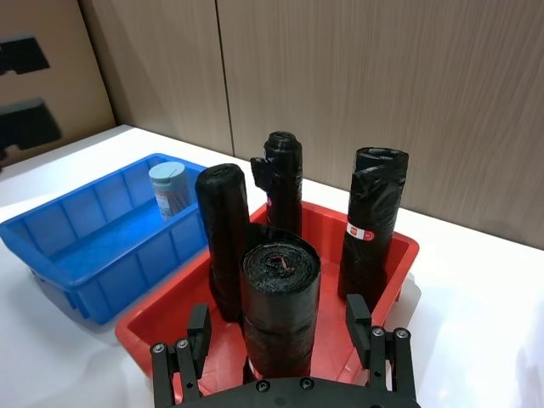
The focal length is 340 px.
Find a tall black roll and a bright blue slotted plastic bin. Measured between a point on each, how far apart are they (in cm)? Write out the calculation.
Tall black roll: at (378, 178), depth: about 28.0 cm
Bright blue slotted plastic bin: at (99, 242), depth: about 46.0 cm
Gap in the image plane: about 33.6 cm
Depth gap = 46.0 - 28.0 = 18.0 cm
Straight-line distance = sqrt(gap in the image plane^2 + depth gap^2) = sqrt(33.6^2 + 18.0^2) = 38.1 cm
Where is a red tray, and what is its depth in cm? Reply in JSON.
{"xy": [159, 319], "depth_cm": 29.2}
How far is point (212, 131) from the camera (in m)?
0.681
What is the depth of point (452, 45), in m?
0.372
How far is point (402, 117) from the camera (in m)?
0.443
